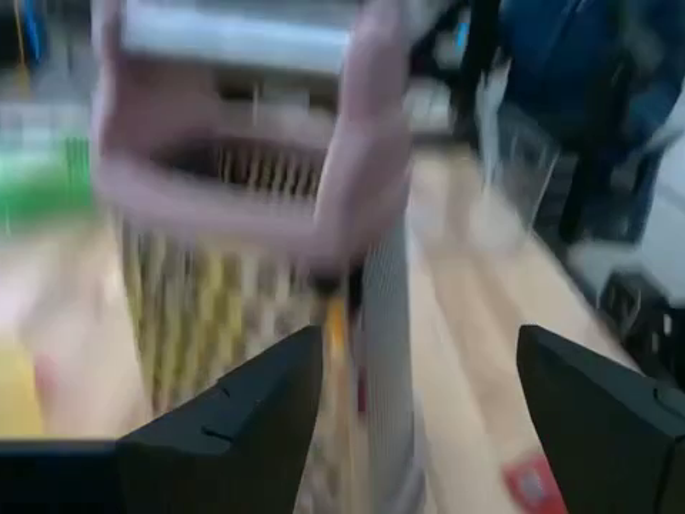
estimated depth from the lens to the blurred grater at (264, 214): 0.146 metres
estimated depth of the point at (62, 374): 0.360 metres
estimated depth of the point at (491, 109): 0.674 metres
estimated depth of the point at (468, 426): 0.317 metres
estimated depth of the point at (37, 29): 4.116 metres
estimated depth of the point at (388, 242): 0.173 metres
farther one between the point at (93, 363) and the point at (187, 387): The point at (93, 363)
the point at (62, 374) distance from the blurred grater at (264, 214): 0.300 metres
